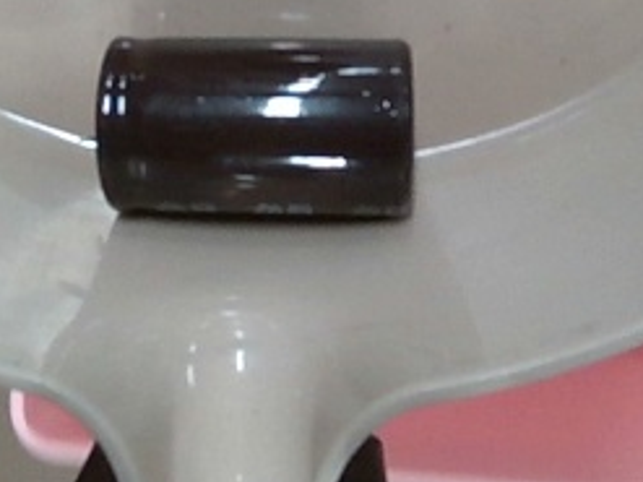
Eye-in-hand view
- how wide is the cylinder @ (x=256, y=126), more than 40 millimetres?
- Nope.
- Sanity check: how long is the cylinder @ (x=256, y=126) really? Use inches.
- 2.0 inches.
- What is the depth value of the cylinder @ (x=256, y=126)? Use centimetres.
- 15.8 centimetres.
